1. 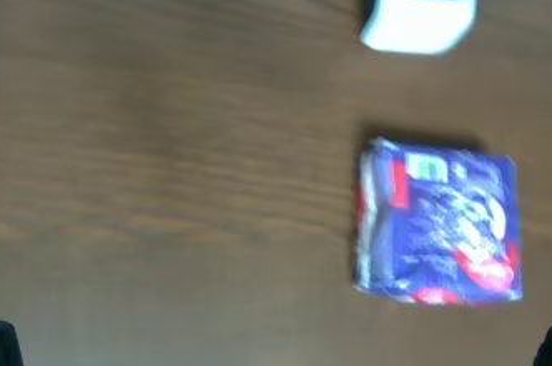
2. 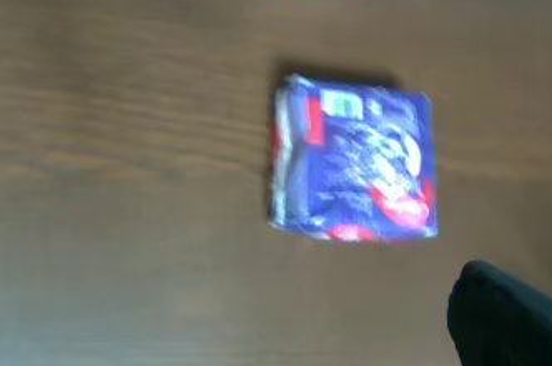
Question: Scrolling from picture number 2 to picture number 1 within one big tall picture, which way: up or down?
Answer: up

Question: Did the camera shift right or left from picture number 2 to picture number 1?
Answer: left

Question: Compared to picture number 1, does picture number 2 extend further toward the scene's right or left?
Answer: right

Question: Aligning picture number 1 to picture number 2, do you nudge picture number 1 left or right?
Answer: left

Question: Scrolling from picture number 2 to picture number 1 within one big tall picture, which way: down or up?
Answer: up

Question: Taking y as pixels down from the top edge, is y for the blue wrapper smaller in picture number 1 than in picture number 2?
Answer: no

